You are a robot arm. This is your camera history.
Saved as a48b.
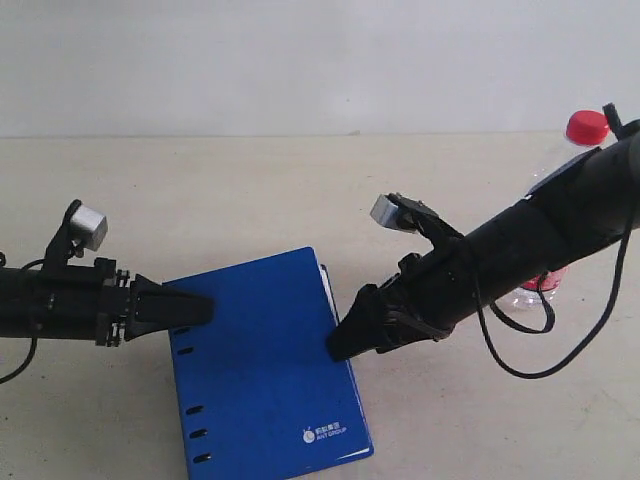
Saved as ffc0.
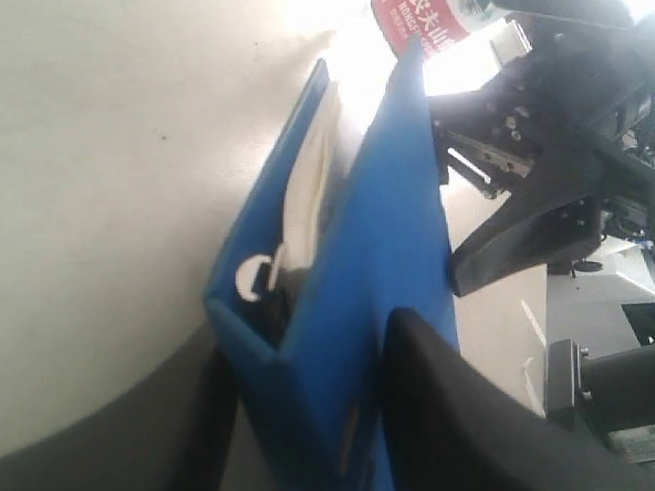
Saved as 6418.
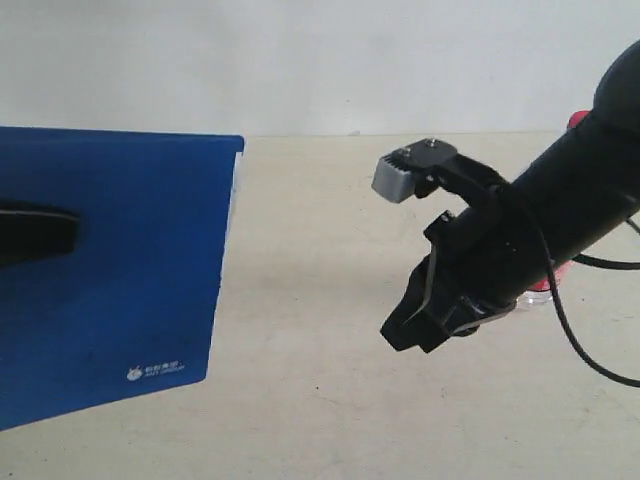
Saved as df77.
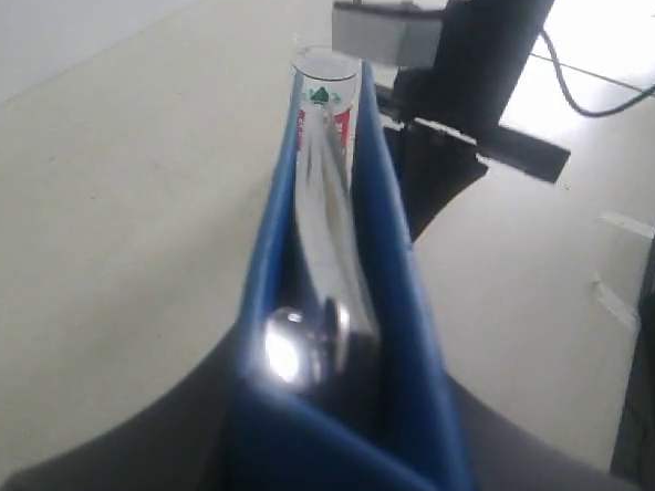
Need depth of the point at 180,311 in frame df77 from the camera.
46.8 cm
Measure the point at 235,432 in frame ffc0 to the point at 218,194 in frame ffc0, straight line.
9.8 cm
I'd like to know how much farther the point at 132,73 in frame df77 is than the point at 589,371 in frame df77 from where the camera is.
25.8 cm
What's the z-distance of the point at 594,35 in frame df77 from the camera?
86.7 cm
